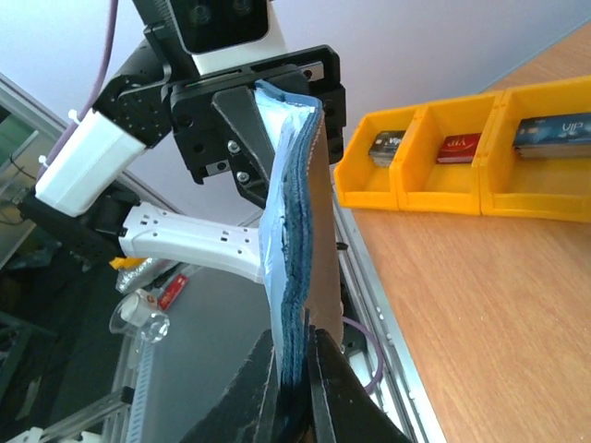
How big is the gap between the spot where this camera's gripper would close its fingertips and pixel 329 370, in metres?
0.02

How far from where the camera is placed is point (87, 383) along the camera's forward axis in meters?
2.52

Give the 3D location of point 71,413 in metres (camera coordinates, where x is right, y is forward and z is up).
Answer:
(-1.487, 2.412, -1.306)

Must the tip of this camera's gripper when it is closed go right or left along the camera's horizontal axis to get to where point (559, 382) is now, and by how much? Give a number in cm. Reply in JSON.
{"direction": "right", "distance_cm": 25.5}

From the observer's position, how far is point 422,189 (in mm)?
578

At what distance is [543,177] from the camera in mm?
471

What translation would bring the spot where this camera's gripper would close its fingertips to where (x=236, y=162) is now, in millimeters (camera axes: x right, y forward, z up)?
(-32, 108, 65)

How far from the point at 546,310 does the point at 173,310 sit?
0.70m

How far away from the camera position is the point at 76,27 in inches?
21.67

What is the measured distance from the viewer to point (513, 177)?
1.626ft

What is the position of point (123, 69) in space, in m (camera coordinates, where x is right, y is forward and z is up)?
(-0.128, 0.273, 0.113)

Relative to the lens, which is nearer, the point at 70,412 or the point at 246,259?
the point at 246,259

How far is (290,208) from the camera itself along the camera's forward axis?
8.2 centimetres

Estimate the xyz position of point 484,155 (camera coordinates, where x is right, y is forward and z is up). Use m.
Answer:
(0.241, 0.455, 0.080)

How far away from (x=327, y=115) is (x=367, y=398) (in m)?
0.19

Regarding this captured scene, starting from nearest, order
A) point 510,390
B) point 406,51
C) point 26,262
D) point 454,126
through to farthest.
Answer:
point 510,390 → point 454,126 → point 406,51 → point 26,262

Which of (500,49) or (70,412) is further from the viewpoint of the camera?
(70,412)

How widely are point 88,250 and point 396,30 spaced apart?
0.59m

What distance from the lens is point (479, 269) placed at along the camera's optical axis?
1.494ft

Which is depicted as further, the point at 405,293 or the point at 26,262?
the point at 26,262

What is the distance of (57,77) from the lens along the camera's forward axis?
0.59 m

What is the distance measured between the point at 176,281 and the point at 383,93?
2.037 feet

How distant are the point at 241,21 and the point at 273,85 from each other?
3.2 centimetres

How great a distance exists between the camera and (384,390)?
439 millimetres

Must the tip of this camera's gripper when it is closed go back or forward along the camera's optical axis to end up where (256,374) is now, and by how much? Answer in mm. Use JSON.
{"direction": "back", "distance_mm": 25}

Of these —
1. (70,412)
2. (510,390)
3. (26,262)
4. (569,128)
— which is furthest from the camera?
(26,262)

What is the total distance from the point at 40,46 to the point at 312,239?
2.220 ft
